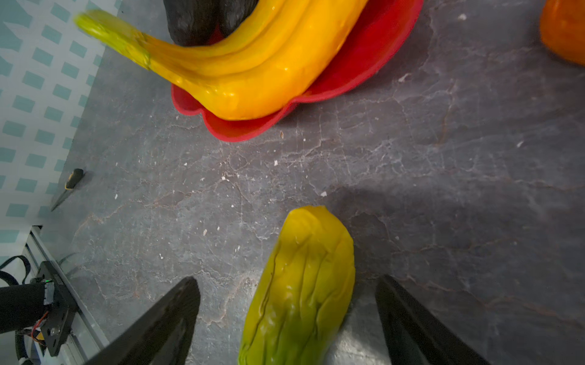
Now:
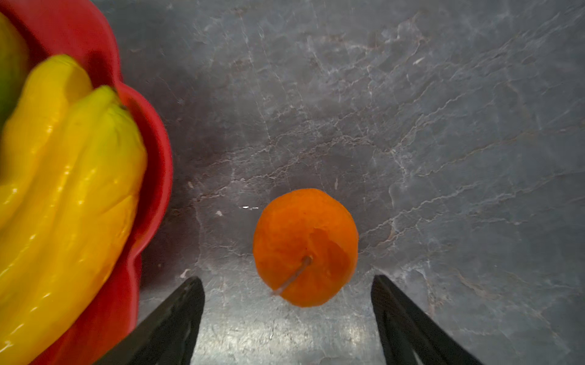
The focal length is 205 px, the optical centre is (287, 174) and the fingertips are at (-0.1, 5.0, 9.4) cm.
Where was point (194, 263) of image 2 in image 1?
[418, 67]
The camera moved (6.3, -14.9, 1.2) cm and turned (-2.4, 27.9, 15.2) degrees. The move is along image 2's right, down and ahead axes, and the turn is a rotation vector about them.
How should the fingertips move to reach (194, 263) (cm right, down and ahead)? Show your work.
Match in image 1: (418, 67)
Lens distortion: small
With the camera's turn undone = (418, 67) rotated by (2.4, -27.9, -15.2) degrees = (278, 56)
Disparity in y = 56 - 263 = -207 px
Pixels from centre = 56 - 174 = -118 px
Depth = (focal length * move down - pixels from centre * move ahead) / disparity = (205 * (-14.9) - (-118) * 1.2) / (-207) = (-3054.5 - (-141.6)) / (-207) = -2912.9 / (-207) = 14.1 cm
Right of the camera ≈ -6.4 cm
Down from the camera ≈ 5.8 cm
Offset = (right, down, depth) - fingertips = (-6.4, 5.8, 14.1) - (-0.1, 5.0, 9.4) = (-6.3, 0.8, 4.7) cm
Between the fingers? no
